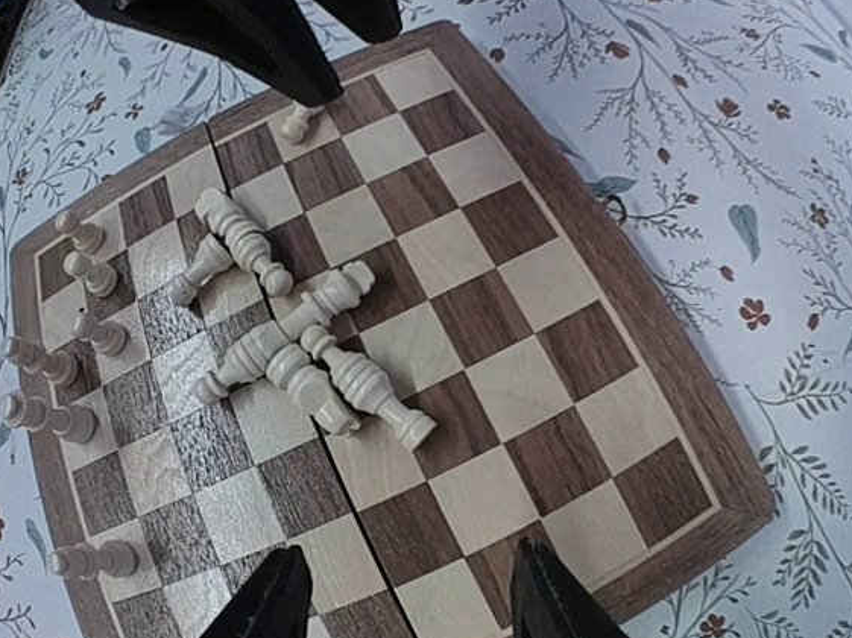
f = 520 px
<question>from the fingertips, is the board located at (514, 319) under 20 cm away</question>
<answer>yes</answer>
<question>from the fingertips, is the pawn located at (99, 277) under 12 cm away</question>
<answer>no</answer>
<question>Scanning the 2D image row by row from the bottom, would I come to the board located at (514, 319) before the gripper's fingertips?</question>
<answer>no</answer>
